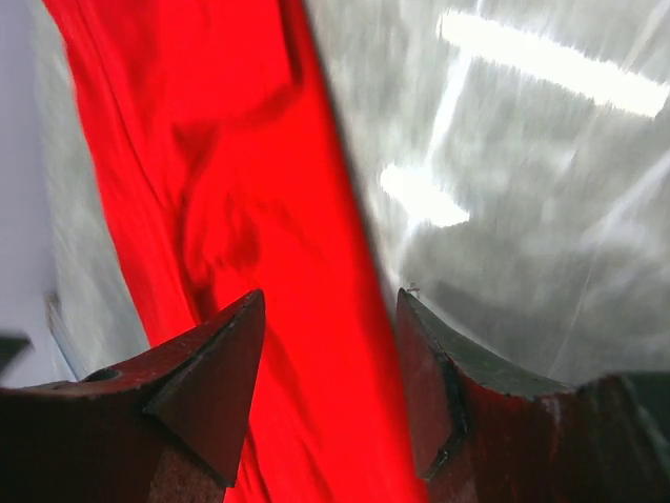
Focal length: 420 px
Q: Which is the closer of the two, the spot at pixel (120,148) or the spot at pixel (499,77)?
A: spot at pixel (499,77)
Q: depth of the spot at pixel (465,54)
In inches, please. Number only.
A: 5.0
Q: Camera-to-spot at pixel (464,433) range, in inches? Number only.
A: 2.5
